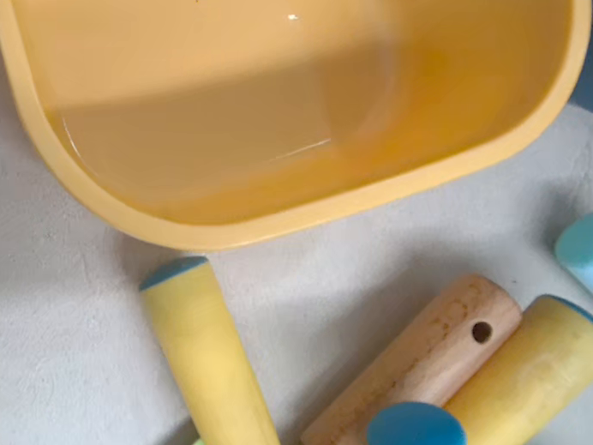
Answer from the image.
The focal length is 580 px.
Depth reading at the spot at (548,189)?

263 mm

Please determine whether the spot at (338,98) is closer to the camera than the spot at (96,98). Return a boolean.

false

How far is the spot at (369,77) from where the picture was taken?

231 mm

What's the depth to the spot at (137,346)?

194 mm

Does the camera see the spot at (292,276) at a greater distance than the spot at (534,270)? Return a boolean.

false

